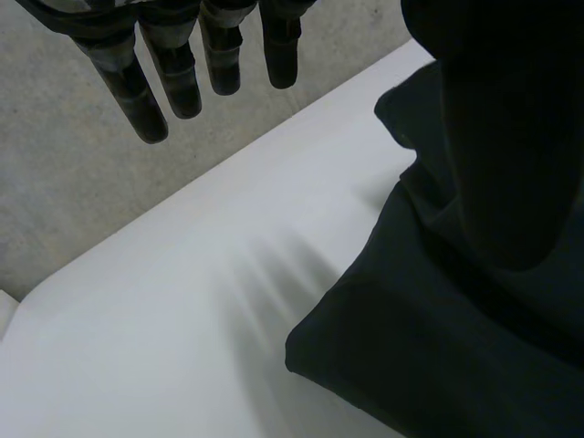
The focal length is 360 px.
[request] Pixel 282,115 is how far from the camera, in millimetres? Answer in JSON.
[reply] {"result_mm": 643}
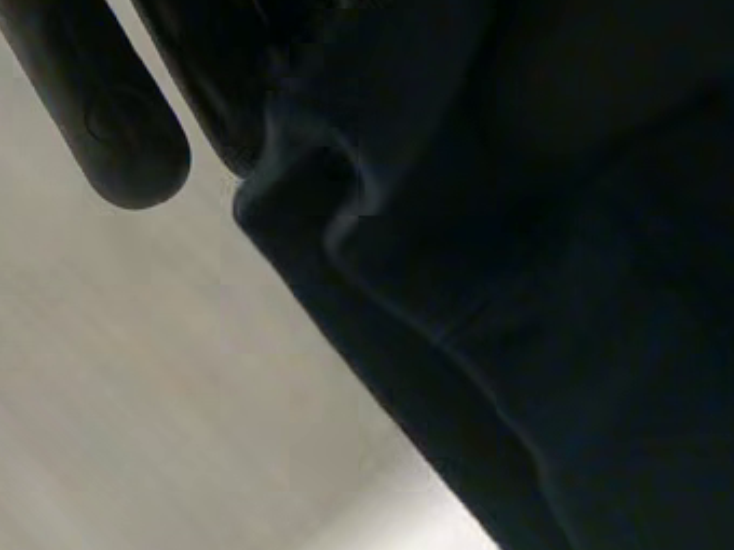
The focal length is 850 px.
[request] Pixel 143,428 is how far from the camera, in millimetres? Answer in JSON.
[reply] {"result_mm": 585}
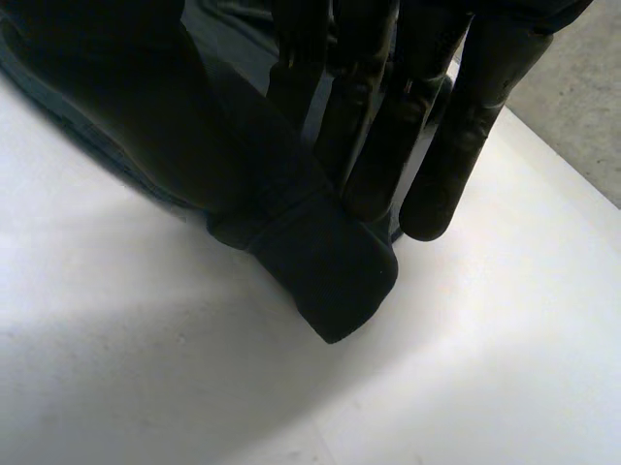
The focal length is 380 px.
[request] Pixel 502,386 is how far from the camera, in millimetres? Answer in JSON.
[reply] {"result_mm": 155}
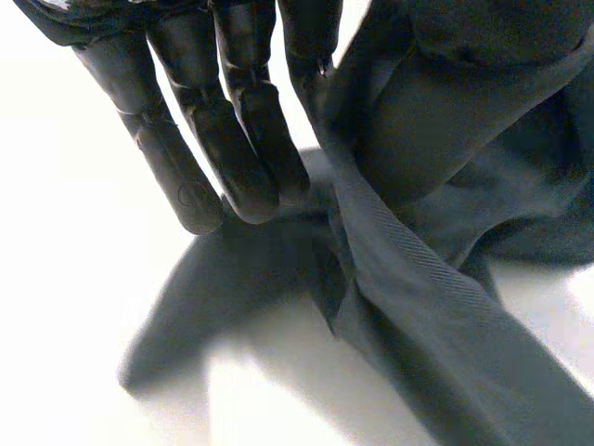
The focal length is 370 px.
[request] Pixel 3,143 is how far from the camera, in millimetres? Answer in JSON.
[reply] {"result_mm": 451}
